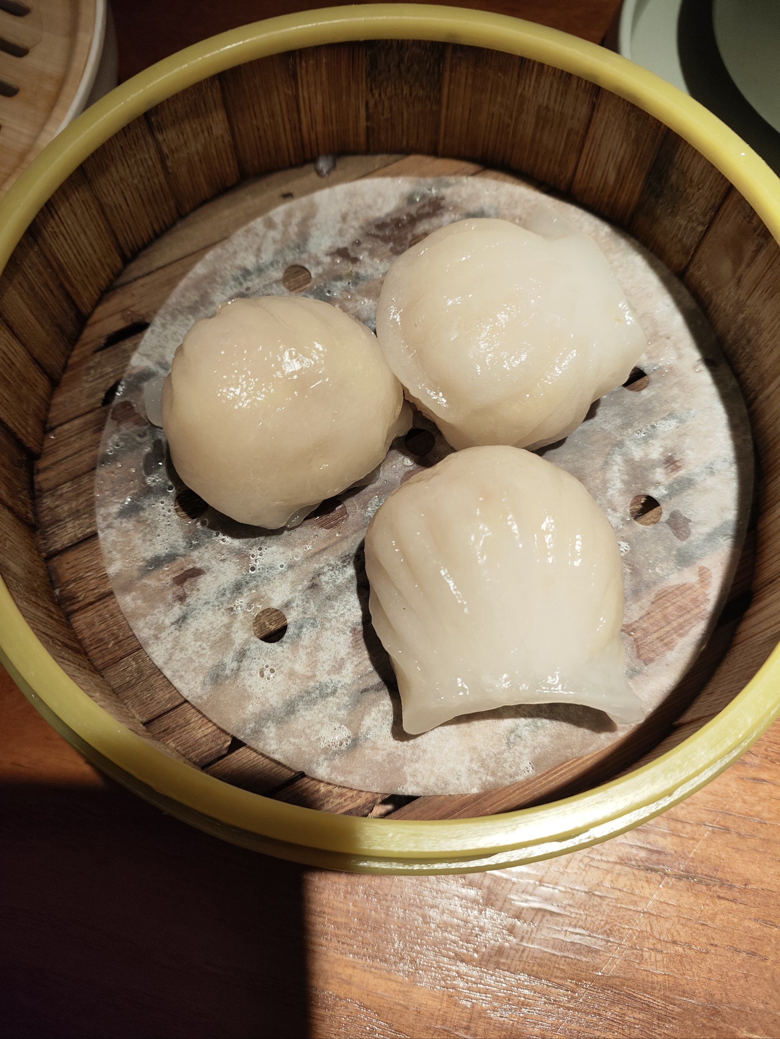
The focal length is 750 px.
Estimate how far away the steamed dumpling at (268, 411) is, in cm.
15.3
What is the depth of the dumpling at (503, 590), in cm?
14.4
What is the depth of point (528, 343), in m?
0.147
